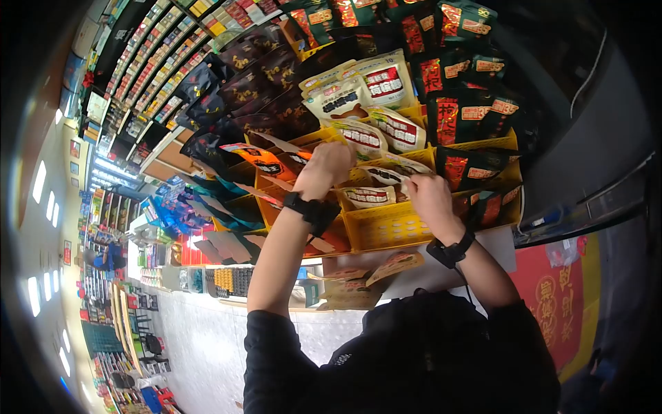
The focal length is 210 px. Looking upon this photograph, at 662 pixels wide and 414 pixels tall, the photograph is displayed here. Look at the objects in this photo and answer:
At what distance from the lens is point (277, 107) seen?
1.557 ft

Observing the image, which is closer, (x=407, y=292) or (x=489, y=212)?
(x=489, y=212)

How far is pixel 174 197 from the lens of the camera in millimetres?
673

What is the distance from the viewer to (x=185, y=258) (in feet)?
2.864

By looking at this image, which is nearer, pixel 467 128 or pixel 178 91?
pixel 467 128

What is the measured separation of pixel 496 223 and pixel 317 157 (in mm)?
532

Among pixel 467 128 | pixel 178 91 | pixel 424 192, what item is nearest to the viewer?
pixel 424 192

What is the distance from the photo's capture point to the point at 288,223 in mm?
311

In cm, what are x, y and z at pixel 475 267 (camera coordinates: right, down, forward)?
(24.0, 10.3, 30.5)

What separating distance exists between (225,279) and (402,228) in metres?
0.694

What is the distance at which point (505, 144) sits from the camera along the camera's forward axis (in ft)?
1.330

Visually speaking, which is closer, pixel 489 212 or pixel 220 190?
pixel 489 212

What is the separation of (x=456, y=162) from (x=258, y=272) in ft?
1.410

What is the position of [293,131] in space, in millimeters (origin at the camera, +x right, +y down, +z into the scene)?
(-130, -220, 567)

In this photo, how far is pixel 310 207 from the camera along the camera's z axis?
33.1cm

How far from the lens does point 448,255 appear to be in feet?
1.192

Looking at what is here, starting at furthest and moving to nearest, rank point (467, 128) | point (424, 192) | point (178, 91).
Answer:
point (178, 91)
point (467, 128)
point (424, 192)

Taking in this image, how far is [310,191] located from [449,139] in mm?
368

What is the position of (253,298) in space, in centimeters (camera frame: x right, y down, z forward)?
(-13.3, 13.9, 29.1)

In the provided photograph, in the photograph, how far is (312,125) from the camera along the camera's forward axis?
1.909 feet

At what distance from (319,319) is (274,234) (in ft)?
4.792

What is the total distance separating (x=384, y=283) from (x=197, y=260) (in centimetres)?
85.3

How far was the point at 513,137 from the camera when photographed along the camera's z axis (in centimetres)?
39.6
